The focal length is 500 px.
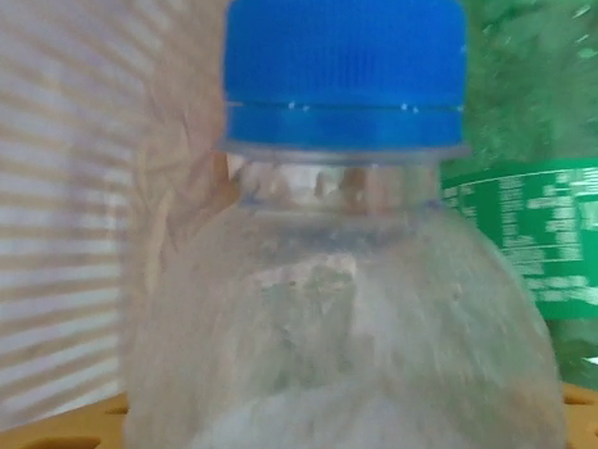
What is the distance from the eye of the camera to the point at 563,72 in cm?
10.0

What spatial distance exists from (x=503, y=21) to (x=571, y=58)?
0.017 m

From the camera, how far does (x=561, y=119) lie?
0.316 ft

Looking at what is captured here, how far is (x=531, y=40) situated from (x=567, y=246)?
4.5 centimetres

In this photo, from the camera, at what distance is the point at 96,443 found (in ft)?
0.238

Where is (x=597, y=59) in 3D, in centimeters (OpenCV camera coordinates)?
(6.4, -3.5, 10.1)

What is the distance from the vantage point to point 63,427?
0.077m

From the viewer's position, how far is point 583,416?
0.070 m

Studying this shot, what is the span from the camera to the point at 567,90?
0.323ft

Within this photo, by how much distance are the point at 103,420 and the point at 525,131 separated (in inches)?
3.61

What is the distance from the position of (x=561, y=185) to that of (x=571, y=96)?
20 mm

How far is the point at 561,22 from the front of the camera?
10.2 cm

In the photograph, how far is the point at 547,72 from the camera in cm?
10.0

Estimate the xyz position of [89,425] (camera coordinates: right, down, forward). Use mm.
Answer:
(-31, 30, 77)

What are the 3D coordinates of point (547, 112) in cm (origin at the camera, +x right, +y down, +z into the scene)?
(5.1, -2.3, 9.7)

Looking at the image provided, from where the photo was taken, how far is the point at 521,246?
0.317ft
